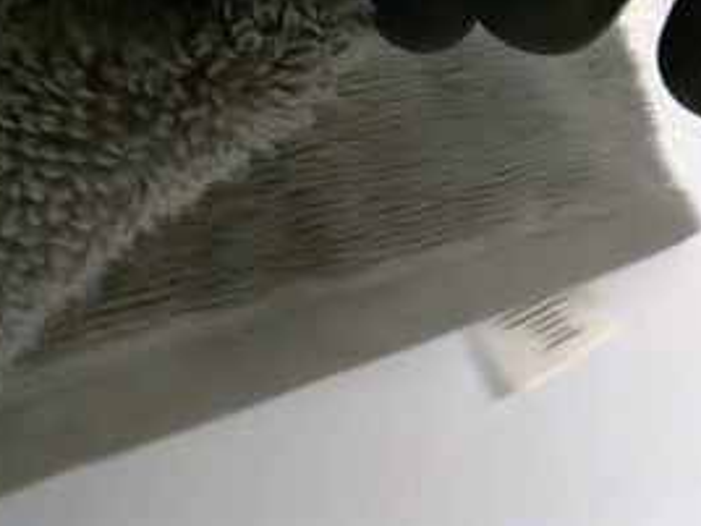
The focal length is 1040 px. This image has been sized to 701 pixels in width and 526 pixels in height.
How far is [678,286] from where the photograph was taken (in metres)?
0.315

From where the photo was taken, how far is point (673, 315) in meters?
0.310

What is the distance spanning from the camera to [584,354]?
28.2cm

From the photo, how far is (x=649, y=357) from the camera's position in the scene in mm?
299

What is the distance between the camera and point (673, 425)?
0.298 meters

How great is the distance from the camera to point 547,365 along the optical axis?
27.3 cm
